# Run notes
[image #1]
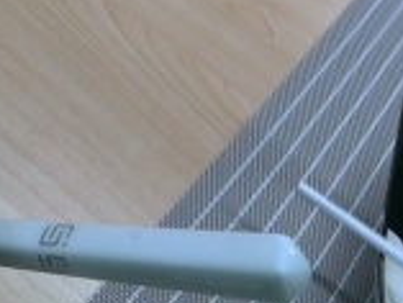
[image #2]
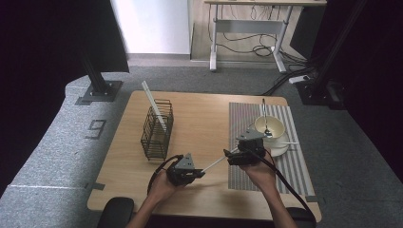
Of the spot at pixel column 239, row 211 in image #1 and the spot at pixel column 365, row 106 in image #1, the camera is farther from the spot at pixel column 365, row 106 in image #1.
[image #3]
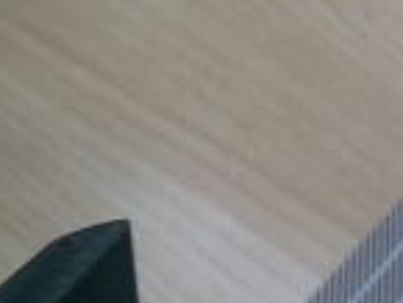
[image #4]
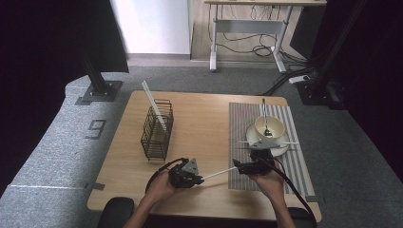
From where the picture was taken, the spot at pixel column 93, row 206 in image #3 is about 24.1 cm away.
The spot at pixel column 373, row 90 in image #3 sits 25.0 cm from the camera.
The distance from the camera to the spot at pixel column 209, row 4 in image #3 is 30.2 cm.
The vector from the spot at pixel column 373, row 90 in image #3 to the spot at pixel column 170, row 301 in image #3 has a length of 12.0 cm.
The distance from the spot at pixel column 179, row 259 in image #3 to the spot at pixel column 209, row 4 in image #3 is 13.8 cm.
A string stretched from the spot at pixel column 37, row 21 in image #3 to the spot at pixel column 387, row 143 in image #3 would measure 17.9 cm.
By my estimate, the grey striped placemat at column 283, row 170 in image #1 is 28.2 cm from the camera.
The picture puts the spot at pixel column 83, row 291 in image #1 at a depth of 22.9 cm.
